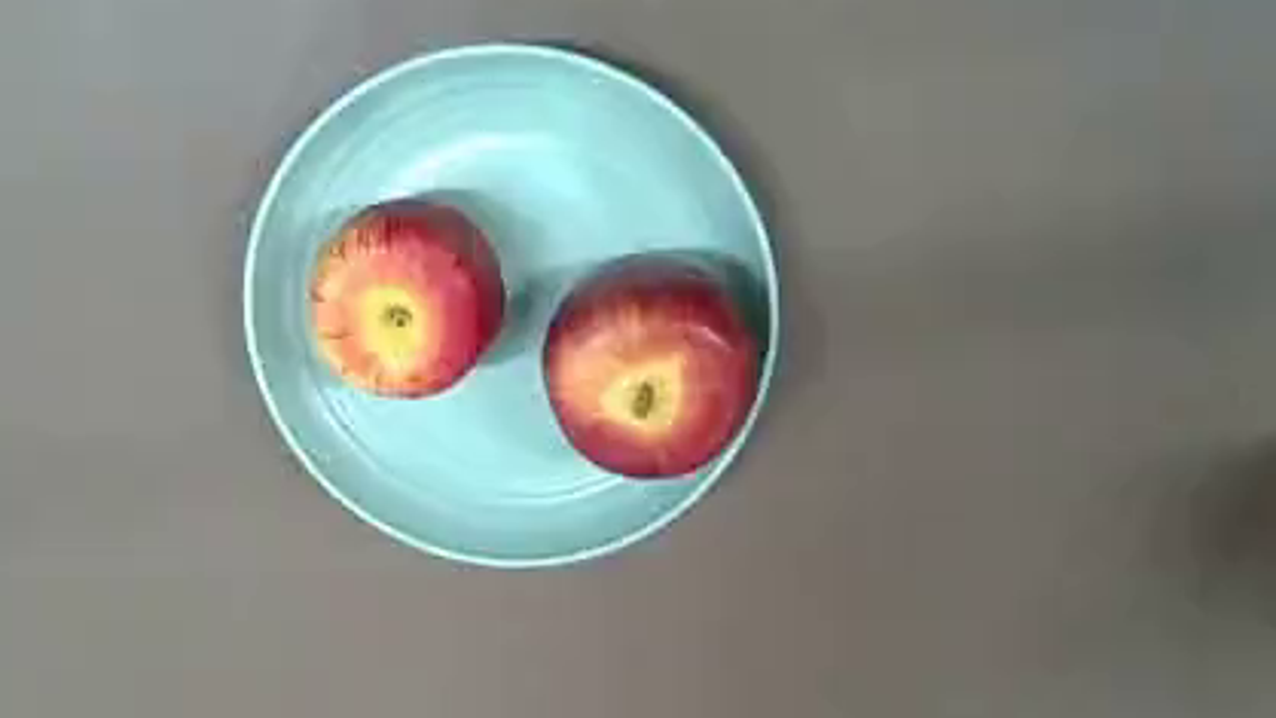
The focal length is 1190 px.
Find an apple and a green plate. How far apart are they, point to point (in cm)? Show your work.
Apple: at (407, 294), depth ≈ 40.0 cm
Green plate: at (578, 166), depth ≈ 43.9 cm
Gap in the image plane ≈ 7.8 cm
Depth gap = 43.9 − 40.0 = 3.9 cm
Straight-line distance = √(gap in the image plane² + depth gap²) = √(7.8² + 3.9²) = 8.7 cm
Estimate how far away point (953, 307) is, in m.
0.46
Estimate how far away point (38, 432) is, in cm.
49.7
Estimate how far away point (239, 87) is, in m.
0.44
